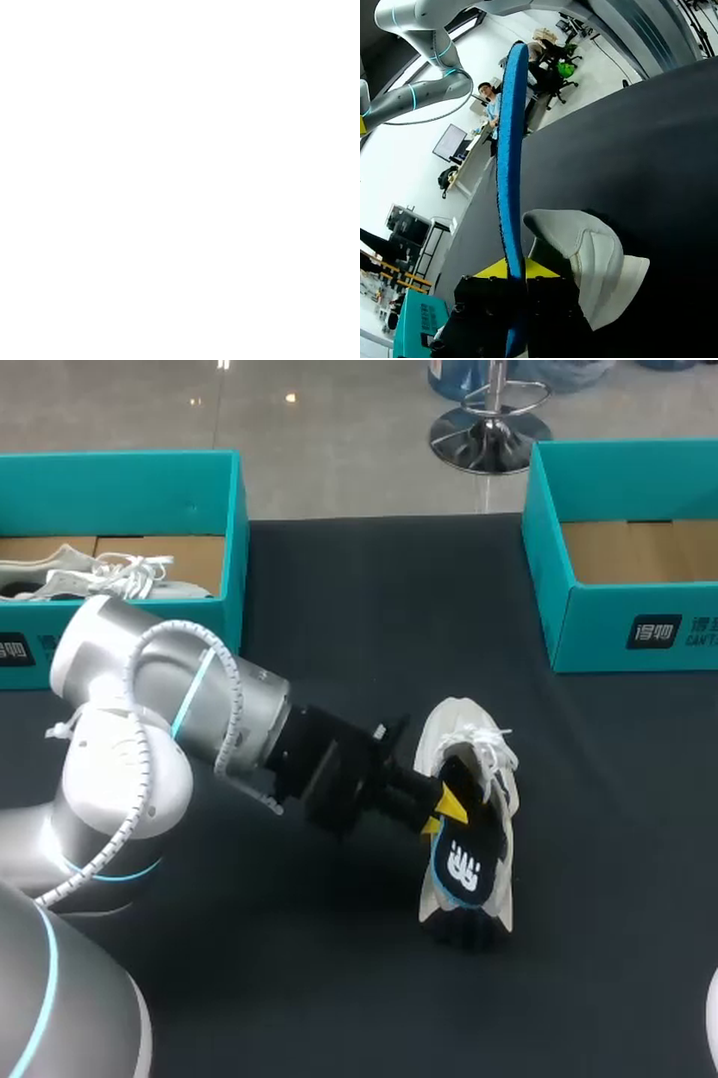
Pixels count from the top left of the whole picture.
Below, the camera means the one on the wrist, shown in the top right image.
Query: Depth of the shoe seen at (592, 257) from the viewer in feet? Reply in plain English.
Result: About 0.3 feet from the camera.
Query: What distance is there between the insole seen at (508, 150) and the shoe seen at (592, 257) in feet? Reply in plain English.
Result: Somewhere around 0.3 feet.
Query: What distance separates the insole seen at (508, 150) from the camera in feet? Reply in plain English.
Result: 0.2 feet from the camera.
